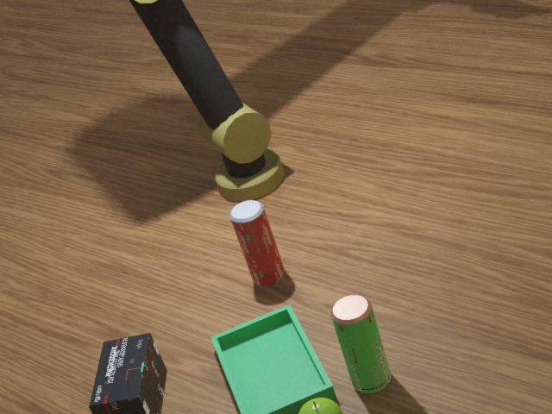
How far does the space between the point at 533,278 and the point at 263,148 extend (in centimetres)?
53.5

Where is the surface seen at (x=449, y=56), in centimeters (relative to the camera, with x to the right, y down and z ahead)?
(34.2, -29.6, 201.3)

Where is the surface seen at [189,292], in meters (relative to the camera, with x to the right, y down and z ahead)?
(-0.138, 0.136, 1.625)

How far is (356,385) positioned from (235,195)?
1.766 ft

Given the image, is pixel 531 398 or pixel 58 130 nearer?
pixel 531 398

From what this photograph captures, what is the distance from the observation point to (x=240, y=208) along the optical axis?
1.536 m

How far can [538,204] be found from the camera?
5.157 ft

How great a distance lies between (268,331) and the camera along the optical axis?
4.910 ft

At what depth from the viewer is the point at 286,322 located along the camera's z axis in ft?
4.930

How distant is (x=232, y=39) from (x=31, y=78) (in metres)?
0.509

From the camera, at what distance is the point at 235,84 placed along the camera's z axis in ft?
7.073

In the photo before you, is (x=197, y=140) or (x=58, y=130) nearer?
(x=197, y=140)

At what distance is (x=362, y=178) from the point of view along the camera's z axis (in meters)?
1.755

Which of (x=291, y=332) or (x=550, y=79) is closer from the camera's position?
(x=291, y=332)

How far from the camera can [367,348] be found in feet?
4.261

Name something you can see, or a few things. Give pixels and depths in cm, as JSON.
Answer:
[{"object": "box", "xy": [129, 378], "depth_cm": 138.1}]

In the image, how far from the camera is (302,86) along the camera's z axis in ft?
6.799

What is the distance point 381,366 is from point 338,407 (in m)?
0.083
